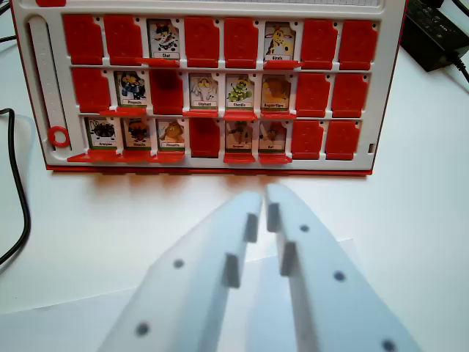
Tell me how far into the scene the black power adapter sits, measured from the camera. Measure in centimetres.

around 29.7 cm

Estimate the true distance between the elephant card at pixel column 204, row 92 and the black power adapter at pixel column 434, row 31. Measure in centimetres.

around 28.8 cm

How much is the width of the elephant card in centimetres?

around 2.5 cm

